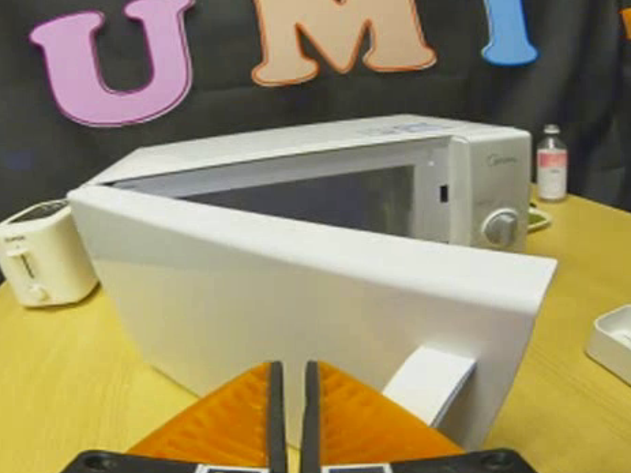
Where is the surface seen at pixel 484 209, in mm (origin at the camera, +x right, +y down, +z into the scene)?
(165, -28, 401)

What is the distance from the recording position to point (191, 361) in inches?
12.15

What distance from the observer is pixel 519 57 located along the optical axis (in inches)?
29.73

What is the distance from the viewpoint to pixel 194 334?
278mm

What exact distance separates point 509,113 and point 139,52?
715 mm

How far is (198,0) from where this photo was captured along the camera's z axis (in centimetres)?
63.3

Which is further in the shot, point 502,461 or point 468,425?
point 468,425

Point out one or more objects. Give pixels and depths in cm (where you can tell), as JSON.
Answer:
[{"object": "white microwave", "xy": [379, 177]}, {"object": "white toaster", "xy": [42, 252], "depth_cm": 52.7}]

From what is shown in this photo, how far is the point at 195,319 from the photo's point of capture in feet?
0.86

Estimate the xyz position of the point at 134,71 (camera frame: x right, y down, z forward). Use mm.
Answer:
(-317, -325, 662)

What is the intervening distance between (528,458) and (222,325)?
25.7cm

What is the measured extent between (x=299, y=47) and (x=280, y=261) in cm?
65.7

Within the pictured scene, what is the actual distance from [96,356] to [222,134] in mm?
486

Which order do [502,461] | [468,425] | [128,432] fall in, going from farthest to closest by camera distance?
1. [128,432]
2. [468,425]
3. [502,461]

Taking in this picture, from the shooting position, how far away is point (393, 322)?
0.16 meters

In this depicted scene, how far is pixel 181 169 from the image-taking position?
0.34 metres

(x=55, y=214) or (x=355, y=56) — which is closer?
(x=55, y=214)

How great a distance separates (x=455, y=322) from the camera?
14.8cm
